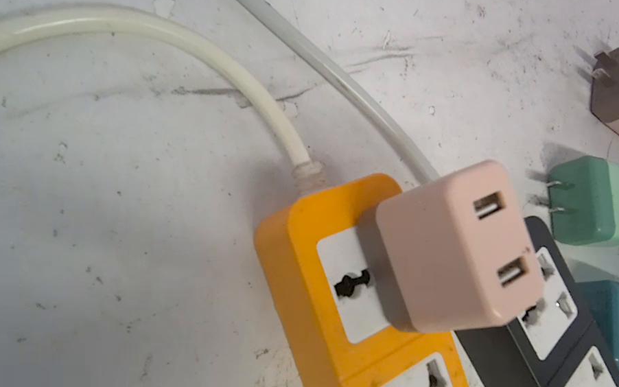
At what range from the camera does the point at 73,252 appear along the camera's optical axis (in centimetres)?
14.8

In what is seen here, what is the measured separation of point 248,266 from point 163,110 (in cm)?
6.0

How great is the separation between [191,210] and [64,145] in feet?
0.140

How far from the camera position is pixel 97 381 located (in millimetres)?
141

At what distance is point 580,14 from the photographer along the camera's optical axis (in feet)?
0.994

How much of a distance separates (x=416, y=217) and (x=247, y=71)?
8.4 centimetres

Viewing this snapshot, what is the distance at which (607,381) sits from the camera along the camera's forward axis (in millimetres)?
194

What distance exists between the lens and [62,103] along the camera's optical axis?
6.18 inches

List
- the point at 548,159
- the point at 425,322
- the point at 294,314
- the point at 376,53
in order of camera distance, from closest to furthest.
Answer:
the point at 425,322
the point at 294,314
the point at 376,53
the point at 548,159

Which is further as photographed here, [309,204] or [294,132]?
[294,132]

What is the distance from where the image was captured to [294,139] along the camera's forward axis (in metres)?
0.175

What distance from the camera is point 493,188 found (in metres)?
0.124

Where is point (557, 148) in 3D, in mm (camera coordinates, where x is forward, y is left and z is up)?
(264, -144, 24)

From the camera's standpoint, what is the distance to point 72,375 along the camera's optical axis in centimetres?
13.9

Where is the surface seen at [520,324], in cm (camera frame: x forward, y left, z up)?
(17.8, -8.6, -5.0)

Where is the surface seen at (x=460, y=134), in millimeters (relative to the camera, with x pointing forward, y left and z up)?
(231, -76, 27)

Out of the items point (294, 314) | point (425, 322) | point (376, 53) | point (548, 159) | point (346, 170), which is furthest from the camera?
point (548, 159)

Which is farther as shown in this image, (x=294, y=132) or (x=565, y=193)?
(x=565, y=193)

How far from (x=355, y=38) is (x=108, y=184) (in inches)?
4.80

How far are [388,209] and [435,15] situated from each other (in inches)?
5.63

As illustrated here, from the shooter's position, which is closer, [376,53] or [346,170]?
[346,170]

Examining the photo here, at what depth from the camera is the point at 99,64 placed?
0.542ft

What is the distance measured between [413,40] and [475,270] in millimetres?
145
